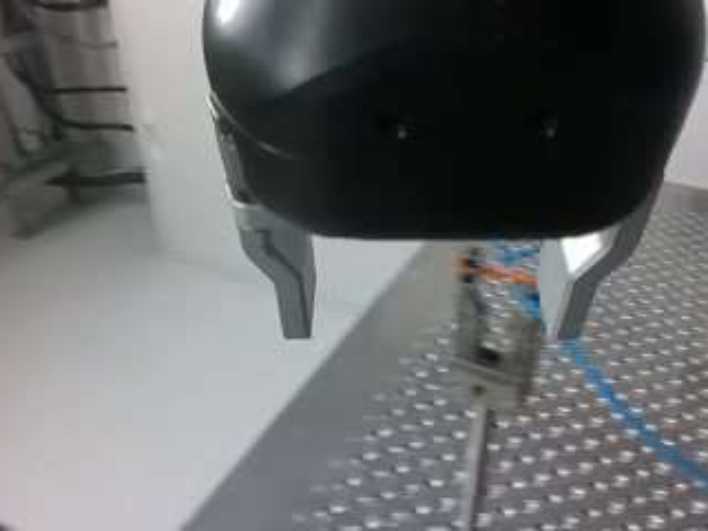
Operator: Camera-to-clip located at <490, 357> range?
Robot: 26 cm.
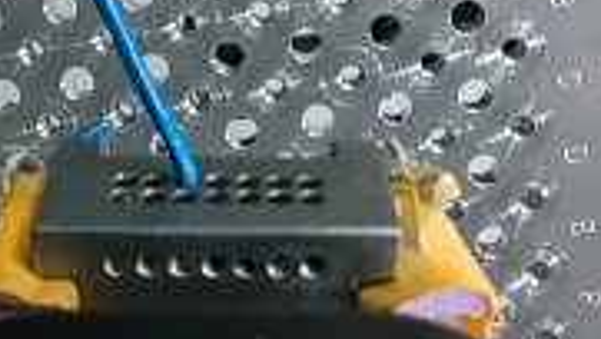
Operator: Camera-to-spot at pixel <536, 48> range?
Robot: 27 cm.
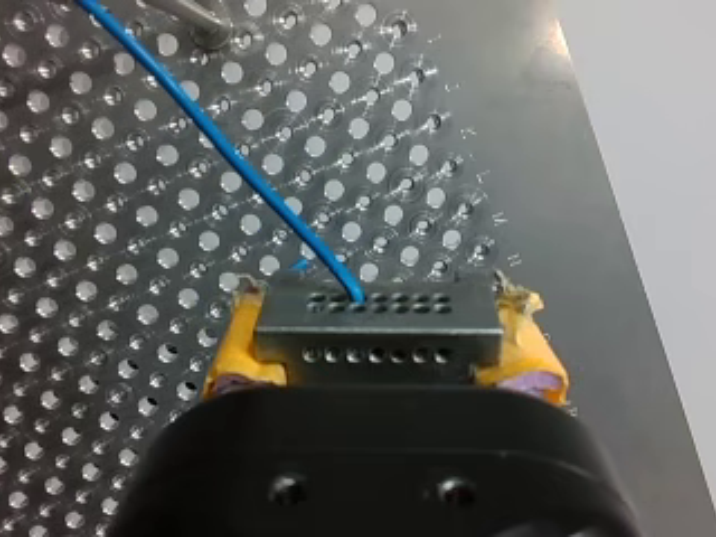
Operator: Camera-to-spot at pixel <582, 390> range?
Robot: 34 cm.
